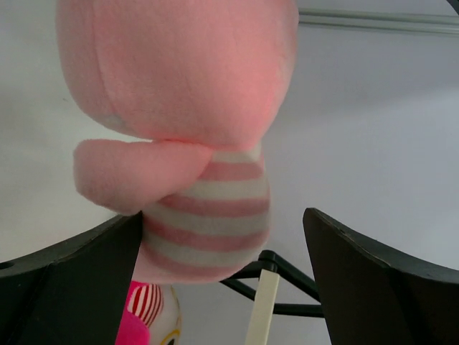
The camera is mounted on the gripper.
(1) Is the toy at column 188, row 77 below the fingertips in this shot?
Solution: No.
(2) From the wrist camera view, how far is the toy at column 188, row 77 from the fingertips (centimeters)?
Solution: 8cm.
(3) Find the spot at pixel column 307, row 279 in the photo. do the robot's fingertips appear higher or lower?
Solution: Higher.
